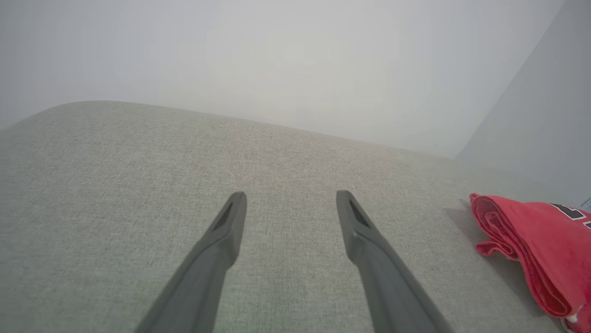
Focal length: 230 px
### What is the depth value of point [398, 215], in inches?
10.0 in

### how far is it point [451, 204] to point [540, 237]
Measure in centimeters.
9.4 cm

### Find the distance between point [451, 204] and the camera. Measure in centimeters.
29.9 cm

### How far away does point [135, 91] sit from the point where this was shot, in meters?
0.543 m

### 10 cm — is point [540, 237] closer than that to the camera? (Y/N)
N

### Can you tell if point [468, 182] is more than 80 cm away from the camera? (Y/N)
N

